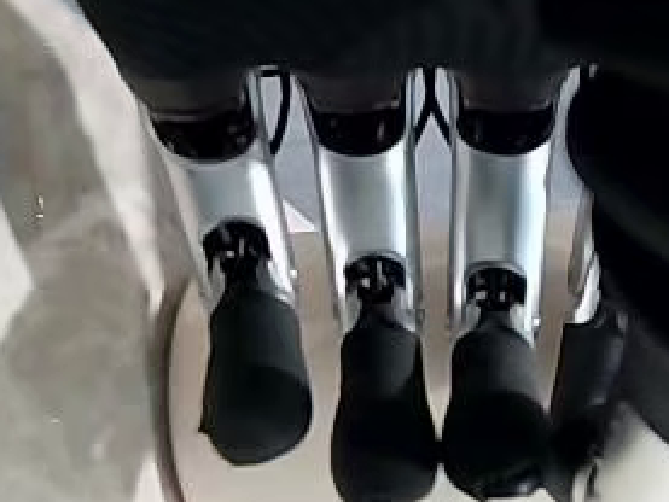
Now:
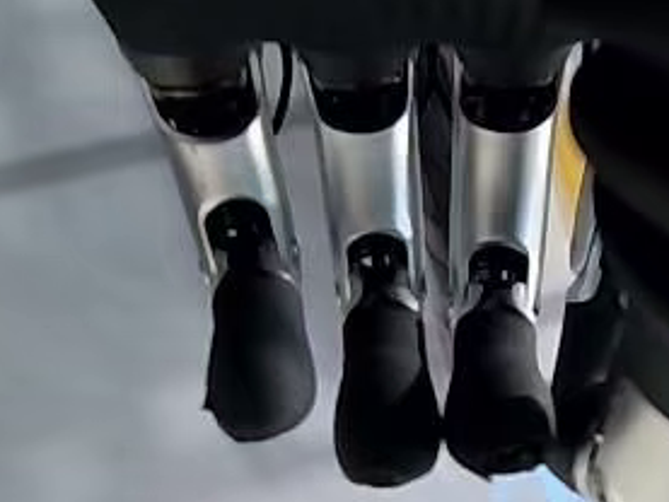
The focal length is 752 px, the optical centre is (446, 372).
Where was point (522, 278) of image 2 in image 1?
moved
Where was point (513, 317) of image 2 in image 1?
moved
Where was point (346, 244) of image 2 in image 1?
on the gripper
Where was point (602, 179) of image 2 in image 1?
on the gripper
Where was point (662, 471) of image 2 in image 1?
on the gripper
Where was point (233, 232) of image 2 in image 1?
on the gripper
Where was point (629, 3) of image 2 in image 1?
on the gripper
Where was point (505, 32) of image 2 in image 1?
on the gripper
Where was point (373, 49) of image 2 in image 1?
on the gripper
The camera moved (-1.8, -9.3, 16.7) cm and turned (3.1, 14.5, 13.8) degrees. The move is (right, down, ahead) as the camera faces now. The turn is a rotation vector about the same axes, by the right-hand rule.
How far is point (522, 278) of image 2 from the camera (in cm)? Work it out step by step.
Match in image 1: it moved, so can't triangulate
Depth by eye ~ 13.5 cm
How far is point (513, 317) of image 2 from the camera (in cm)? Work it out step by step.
Match in image 1: it moved, so can't triangulate
Depth by eye ~ 13.3 cm
